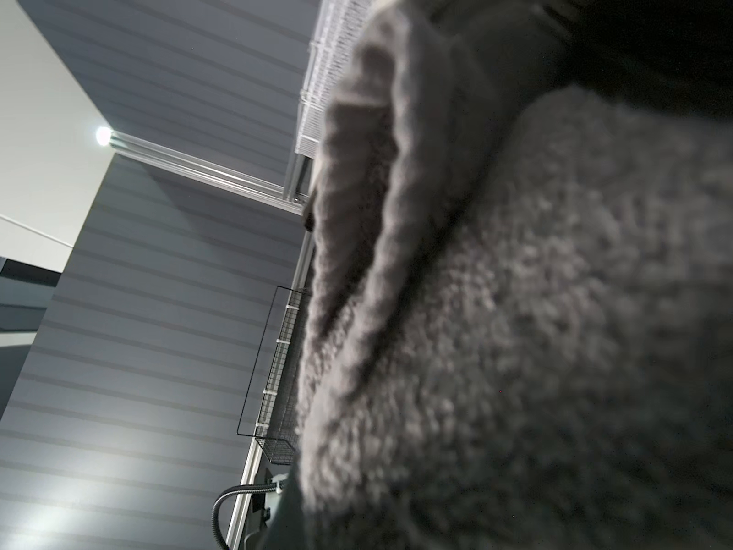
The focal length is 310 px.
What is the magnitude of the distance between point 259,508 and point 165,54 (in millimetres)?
661

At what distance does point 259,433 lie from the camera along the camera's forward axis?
76.2 cm

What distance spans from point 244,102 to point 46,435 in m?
0.808

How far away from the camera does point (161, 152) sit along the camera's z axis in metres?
0.764

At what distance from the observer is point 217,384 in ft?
2.496

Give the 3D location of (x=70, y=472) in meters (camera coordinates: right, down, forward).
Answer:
(-0.664, 0.416, 0.633)

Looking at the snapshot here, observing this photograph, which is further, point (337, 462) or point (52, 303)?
point (52, 303)

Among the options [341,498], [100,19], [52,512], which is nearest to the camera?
[341,498]

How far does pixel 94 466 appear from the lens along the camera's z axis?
650 millimetres

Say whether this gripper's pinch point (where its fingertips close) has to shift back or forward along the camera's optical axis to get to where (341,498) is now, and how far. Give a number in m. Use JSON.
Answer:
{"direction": "back", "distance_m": 0.036}

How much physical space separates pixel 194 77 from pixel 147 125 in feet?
0.898

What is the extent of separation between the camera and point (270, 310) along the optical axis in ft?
2.715

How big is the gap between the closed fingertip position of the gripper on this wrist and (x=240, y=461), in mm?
827

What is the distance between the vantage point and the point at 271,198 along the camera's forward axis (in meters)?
0.857

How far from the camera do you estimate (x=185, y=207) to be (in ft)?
2.597

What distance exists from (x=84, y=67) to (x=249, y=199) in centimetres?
41.8

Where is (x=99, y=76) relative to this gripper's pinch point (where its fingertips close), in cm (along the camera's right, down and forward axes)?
(-51.4, -41.5, 45.1)

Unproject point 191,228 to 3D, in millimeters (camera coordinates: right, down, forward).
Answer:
(-476, -118, 789)

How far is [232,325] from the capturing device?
792 millimetres

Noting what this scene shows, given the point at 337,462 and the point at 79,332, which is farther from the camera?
the point at 79,332

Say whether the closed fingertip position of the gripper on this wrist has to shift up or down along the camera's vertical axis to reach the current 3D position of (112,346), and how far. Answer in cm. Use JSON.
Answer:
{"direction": "down", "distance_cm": 11.4}

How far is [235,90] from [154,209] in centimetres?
43.0

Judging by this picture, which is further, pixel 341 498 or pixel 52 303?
pixel 52 303

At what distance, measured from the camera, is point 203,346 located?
2.498 feet

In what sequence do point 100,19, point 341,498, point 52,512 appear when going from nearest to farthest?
point 341,498 → point 100,19 → point 52,512

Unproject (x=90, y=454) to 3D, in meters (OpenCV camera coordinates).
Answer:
(-0.631, 0.385, 0.651)

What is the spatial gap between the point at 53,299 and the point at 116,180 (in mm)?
313
